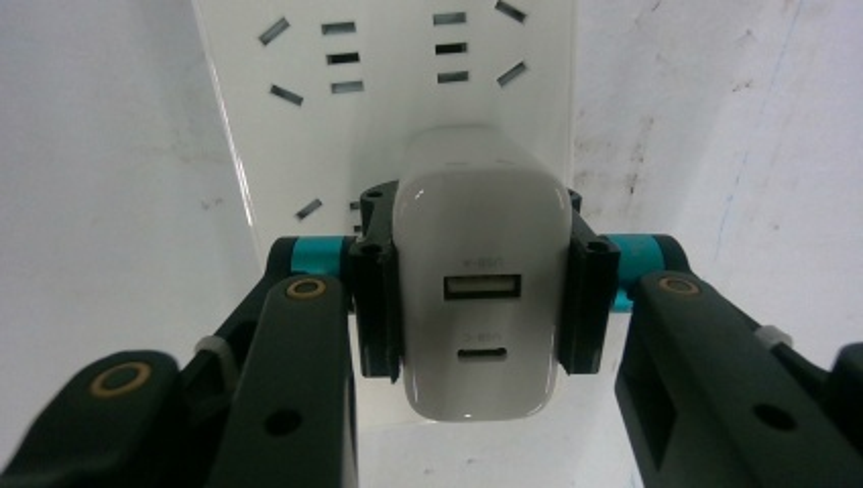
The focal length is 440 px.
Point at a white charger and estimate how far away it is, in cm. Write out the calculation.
Position in the image: (481, 208)
Edge pixels: (399, 273), (564, 273)
Size in pixels = 564 − 399 = 165 px
Actual size ≈ 2.6 cm
Distance = focal length × actual size ÷ size in pixels = 440 × 2.6 ÷ 165 = 6.9 cm
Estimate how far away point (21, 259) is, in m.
0.143
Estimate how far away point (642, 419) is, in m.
0.063
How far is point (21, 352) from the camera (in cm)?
15.5
